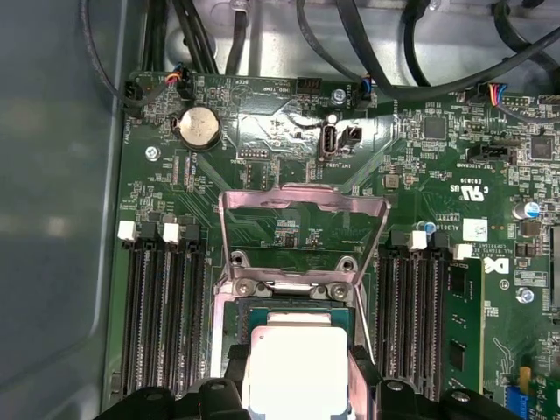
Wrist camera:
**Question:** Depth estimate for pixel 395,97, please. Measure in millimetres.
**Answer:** About 169 millimetres.

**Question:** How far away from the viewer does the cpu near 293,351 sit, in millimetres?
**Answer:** About 149 millimetres.

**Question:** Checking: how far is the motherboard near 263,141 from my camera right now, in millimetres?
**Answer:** About 180 millimetres.

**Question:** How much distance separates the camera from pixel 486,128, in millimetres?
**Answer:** About 183 millimetres.

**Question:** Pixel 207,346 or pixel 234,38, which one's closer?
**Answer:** Pixel 207,346.

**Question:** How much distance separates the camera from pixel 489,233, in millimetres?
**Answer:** About 179 millimetres.

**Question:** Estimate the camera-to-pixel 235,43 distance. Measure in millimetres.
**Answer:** About 198 millimetres.

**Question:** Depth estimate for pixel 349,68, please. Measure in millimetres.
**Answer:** About 197 millimetres.

